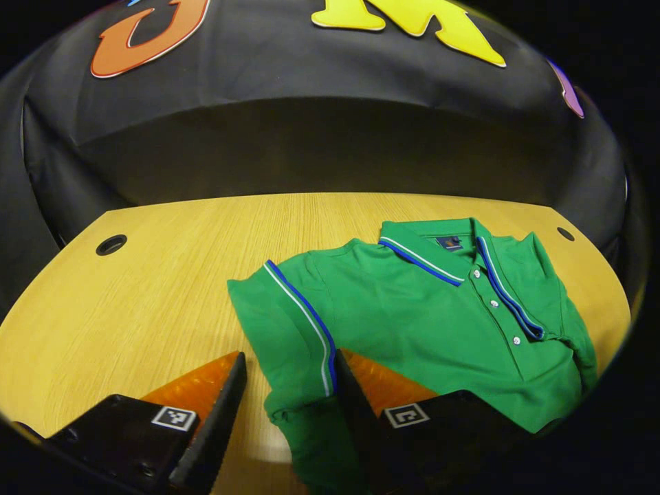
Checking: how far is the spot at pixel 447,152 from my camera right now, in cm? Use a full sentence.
The camera sees the spot at pixel 447,152 at a depth of 27.6 cm.

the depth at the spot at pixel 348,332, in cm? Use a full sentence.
The camera sees the spot at pixel 348,332 at a depth of 14.6 cm.

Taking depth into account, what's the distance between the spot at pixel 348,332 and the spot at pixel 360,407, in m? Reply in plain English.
Straight-line distance, the spot at pixel 348,332 to the spot at pixel 360,407: 0.072 m.

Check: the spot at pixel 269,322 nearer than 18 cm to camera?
Yes

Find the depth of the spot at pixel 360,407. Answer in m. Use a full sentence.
The spot at pixel 360,407 has a depth from the camera of 0.076 m.

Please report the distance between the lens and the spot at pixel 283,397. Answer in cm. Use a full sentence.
The camera is separated from the spot at pixel 283,397 by 10.2 cm.

